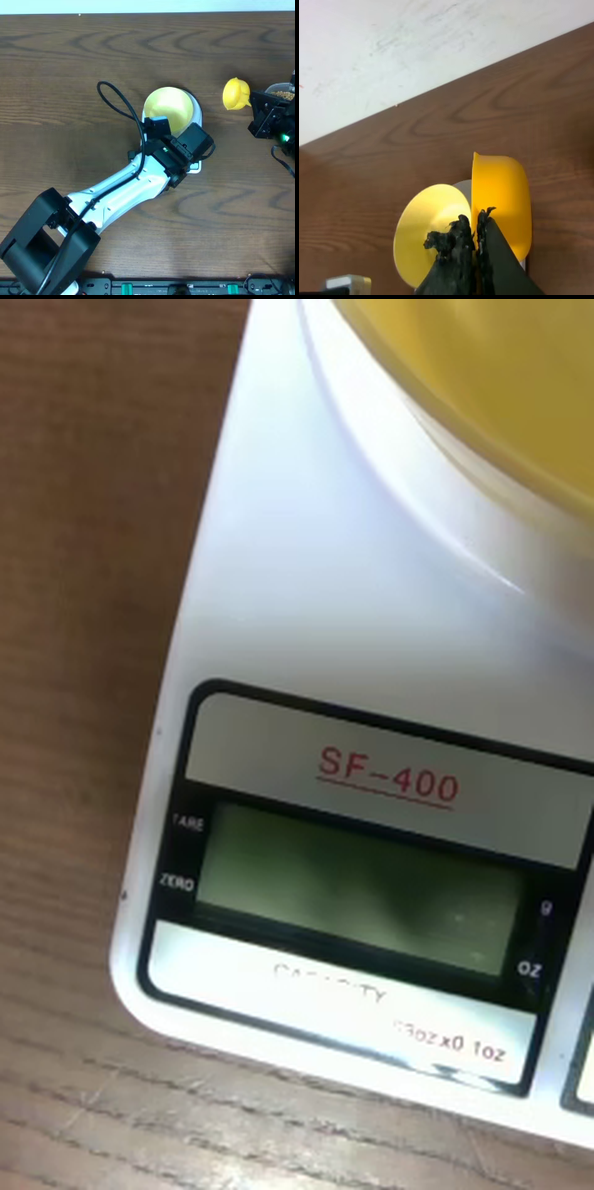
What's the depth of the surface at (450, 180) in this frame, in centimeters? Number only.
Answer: 44.5
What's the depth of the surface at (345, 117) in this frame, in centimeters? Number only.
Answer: 76.5
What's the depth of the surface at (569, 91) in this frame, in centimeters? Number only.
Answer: 38.0
